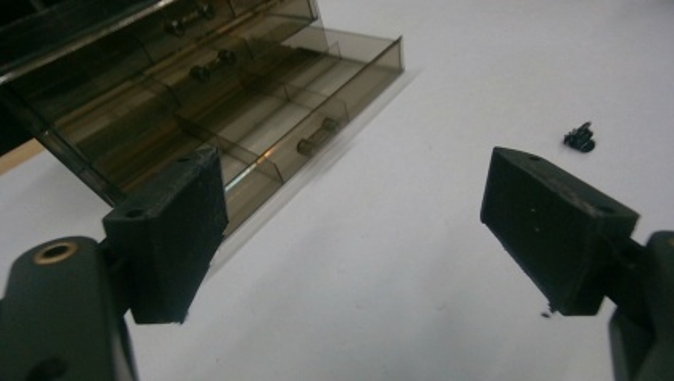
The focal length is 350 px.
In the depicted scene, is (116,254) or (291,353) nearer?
(116,254)

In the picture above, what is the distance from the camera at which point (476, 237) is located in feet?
0.73

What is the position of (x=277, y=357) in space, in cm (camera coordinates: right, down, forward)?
(-3.3, 9.1, 18.8)

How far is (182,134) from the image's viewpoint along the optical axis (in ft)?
1.09

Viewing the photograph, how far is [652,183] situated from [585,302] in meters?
0.22

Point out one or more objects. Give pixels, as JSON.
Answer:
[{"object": "open drawer", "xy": [263, 119]}]

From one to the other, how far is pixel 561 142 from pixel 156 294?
11.55 inches

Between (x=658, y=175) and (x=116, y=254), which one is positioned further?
(x=658, y=175)

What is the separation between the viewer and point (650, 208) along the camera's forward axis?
21.3cm

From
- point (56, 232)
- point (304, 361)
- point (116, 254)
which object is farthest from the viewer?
point (56, 232)

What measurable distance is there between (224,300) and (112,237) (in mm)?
160

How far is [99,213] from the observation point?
0.28 m

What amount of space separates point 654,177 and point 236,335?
28.7 cm

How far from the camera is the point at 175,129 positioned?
32.8cm

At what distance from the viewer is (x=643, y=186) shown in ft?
0.74

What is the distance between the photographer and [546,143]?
0.878 ft

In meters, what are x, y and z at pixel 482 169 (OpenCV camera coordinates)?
(0.111, -0.017, 0.264)

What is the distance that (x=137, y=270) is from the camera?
7.1cm
